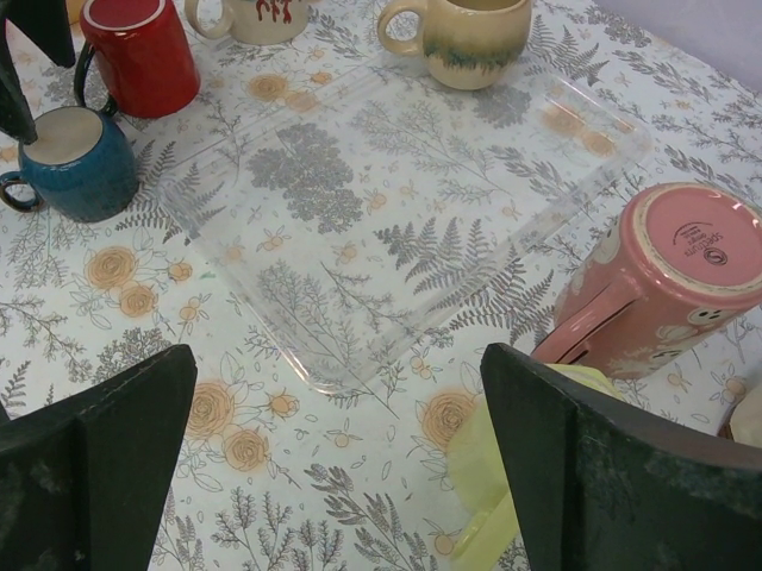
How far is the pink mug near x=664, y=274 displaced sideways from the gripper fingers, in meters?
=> right 0.173
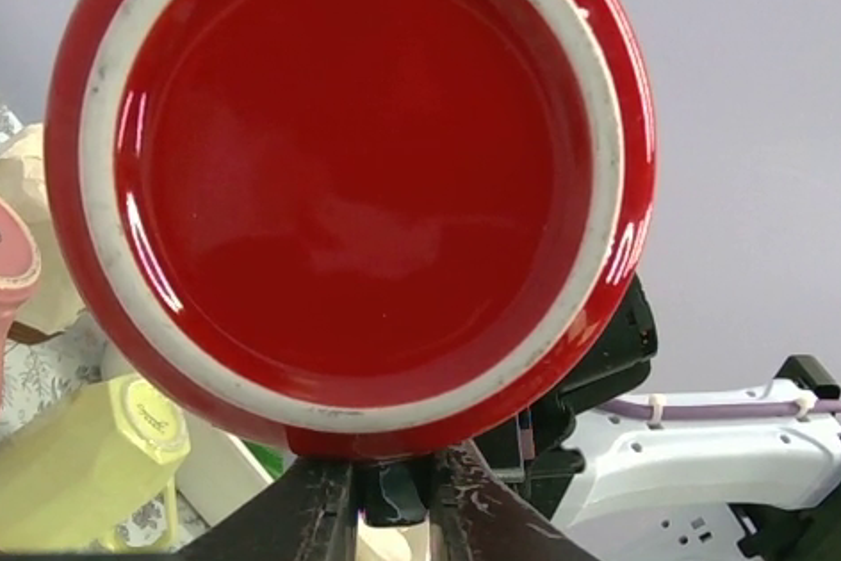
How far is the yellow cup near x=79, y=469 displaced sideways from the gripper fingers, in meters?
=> left 0.174
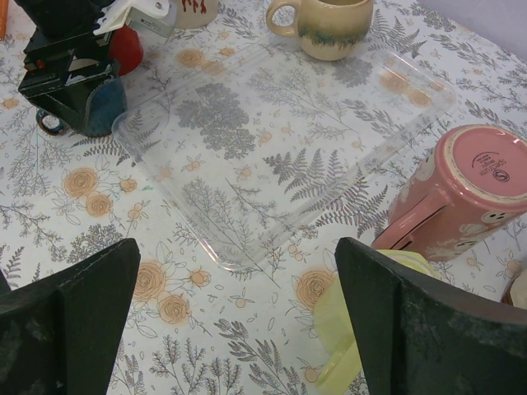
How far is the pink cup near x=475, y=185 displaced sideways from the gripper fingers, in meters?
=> right 0.182
